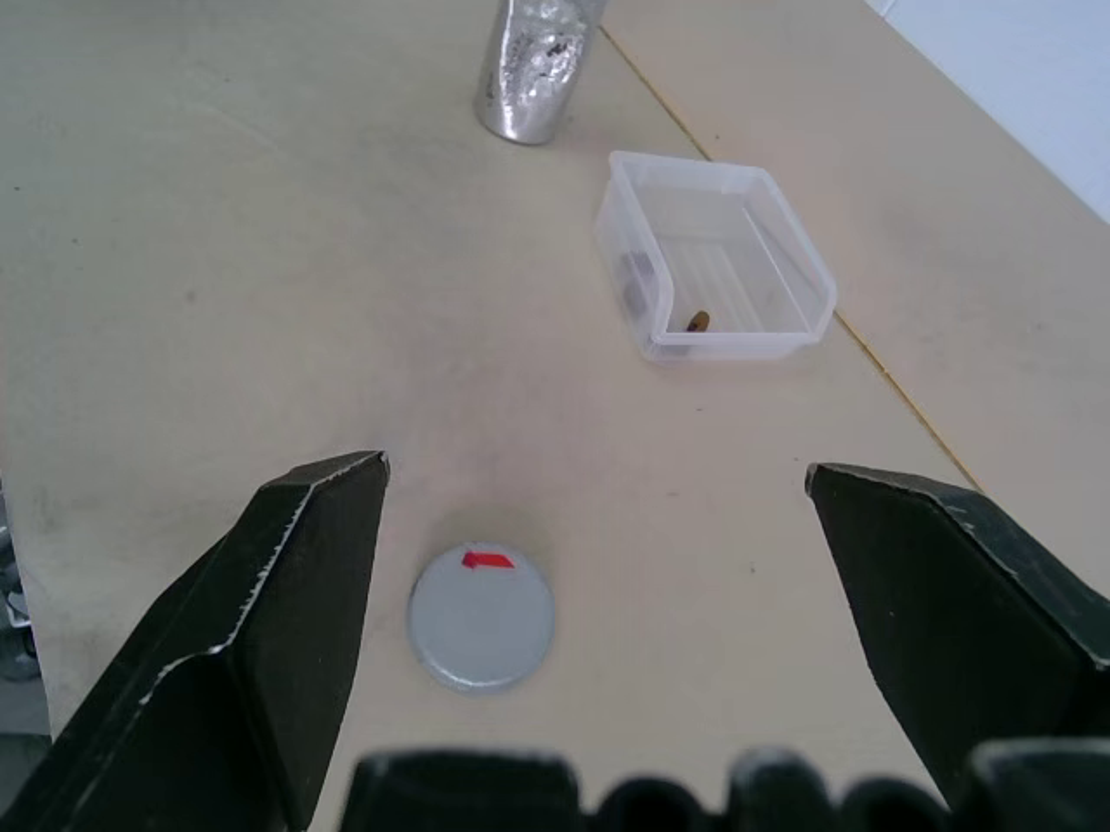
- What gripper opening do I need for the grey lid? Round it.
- About 2 in
